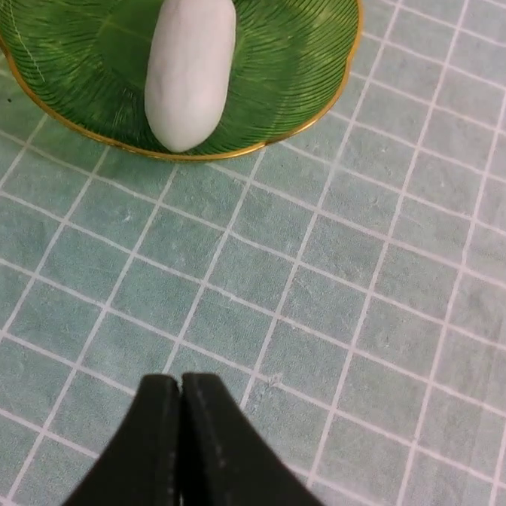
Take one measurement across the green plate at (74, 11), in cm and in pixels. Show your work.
Physical span ~ 22.4 cm
Opposite edges: (8, 62), (349, 62)
Span in pixels = 349 - 8 = 341 px
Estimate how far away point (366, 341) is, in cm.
40.9
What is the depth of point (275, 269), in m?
0.426
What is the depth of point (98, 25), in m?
0.498
